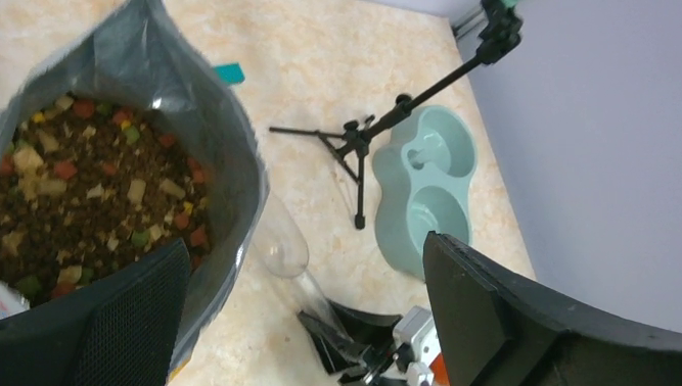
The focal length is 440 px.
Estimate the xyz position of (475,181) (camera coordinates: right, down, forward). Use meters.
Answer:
(0.248, -0.022, 0.836)

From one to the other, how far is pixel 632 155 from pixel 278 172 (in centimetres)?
60.0

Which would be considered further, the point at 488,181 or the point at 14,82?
the point at 488,181

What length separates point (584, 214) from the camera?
0.838m

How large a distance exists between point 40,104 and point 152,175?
9.9 cm

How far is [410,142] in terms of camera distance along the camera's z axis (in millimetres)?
682

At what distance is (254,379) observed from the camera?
49.3 centimetres

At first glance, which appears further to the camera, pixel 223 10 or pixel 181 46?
pixel 223 10

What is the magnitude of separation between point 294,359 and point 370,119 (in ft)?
1.234

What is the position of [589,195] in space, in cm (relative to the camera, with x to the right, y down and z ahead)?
(44.8, 0.4, 82.6)

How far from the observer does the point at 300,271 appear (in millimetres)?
567

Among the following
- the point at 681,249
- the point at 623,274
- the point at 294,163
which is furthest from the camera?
the point at 623,274

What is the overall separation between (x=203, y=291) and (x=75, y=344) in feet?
0.558

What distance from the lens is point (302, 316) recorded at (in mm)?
538

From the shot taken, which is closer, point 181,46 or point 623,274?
point 181,46

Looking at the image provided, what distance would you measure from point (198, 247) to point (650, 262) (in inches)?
29.32

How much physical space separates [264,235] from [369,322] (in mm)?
167

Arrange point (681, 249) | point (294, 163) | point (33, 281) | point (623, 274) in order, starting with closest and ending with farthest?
point (33, 281) → point (294, 163) → point (681, 249) → point (623, 274)

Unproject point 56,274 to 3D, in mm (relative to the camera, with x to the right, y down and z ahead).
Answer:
(-201, 58, 298)

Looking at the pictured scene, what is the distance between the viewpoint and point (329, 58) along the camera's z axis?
0.714 meters

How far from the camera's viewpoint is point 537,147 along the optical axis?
0.894m

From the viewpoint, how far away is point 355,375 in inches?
18.70

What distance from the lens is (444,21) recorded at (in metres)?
0.941
